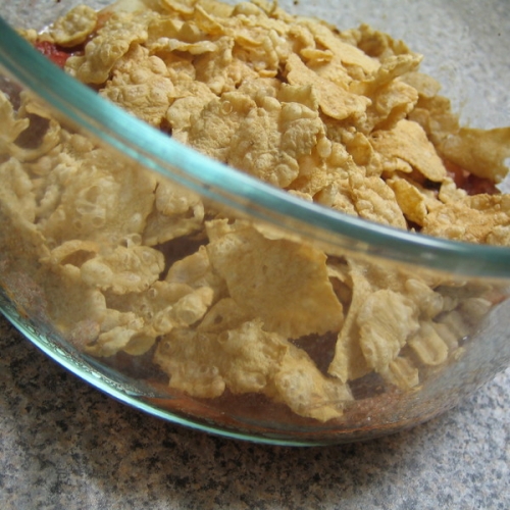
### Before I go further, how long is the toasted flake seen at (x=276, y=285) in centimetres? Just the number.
3.0

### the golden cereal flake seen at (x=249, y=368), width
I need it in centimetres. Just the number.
1.5

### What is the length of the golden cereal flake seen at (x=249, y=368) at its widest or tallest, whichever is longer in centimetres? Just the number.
4.1

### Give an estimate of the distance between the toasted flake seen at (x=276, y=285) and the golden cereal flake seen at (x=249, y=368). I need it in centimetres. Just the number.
2.1

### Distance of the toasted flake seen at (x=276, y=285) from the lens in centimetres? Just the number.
20.7

